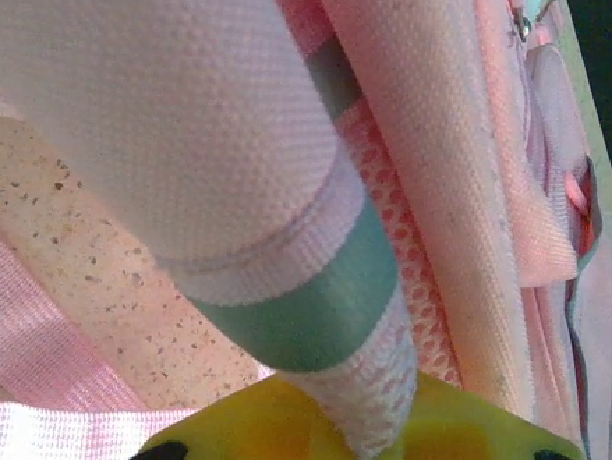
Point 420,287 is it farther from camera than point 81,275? Nope.
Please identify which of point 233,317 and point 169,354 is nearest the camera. point 233,317
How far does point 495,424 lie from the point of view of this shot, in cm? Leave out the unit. 6.8
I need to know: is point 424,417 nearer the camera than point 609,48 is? Yep.
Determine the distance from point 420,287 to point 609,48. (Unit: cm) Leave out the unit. 51.8
